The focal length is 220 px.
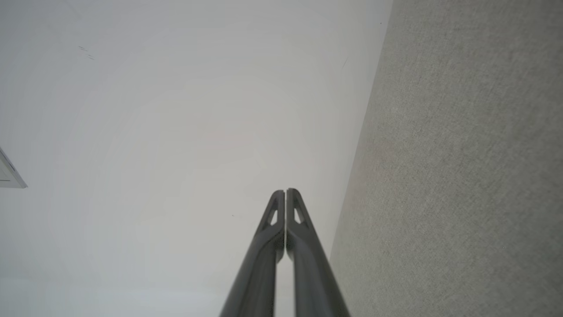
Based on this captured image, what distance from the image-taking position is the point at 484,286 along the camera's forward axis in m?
0.140

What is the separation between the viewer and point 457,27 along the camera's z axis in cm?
16.5

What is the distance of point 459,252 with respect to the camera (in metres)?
0.160

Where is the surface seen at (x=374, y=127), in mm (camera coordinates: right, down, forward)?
(138, -45, 318)

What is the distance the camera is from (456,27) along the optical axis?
0.545 feet

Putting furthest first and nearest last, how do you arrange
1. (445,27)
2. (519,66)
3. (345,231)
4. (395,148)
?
(345,231) > (395,148) > (445,27) > (519,66)

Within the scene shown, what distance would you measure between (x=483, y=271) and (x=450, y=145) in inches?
3.63

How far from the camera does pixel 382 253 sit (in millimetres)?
274

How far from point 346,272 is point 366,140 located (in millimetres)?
263

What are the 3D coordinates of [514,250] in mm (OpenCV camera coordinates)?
(140, 55, 122)

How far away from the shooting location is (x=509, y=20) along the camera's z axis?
12.3 centimetres

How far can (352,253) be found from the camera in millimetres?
390

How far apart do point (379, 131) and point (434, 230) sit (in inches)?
5.91

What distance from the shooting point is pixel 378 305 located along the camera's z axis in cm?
28.4

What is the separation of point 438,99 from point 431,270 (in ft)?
0.494

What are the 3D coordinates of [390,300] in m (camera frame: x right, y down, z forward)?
(0.131, 0.168, 0.251)

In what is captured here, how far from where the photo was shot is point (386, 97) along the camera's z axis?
283 millimetres

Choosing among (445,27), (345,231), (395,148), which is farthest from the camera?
(345,231)

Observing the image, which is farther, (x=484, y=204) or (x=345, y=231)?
(x=345, y=231)

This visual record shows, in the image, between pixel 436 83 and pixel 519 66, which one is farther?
pixel 436 83

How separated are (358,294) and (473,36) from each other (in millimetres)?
374
